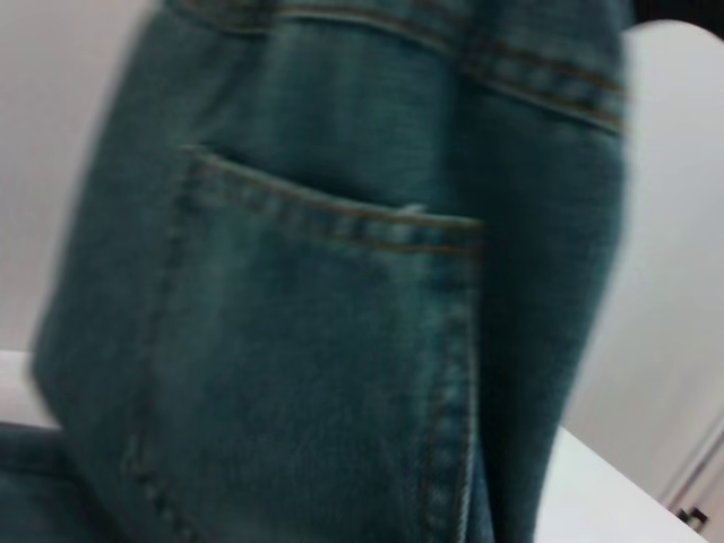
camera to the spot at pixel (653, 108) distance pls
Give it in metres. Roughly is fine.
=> 0.57 metres
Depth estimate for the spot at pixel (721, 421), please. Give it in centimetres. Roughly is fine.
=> 91 centimetres
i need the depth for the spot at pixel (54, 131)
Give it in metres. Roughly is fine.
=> 0.33 metres
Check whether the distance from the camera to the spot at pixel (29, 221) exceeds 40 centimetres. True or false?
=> false
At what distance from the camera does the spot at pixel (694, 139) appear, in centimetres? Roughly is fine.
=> 61 centimetres
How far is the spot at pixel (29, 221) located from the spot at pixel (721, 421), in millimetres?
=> 882 millimetres
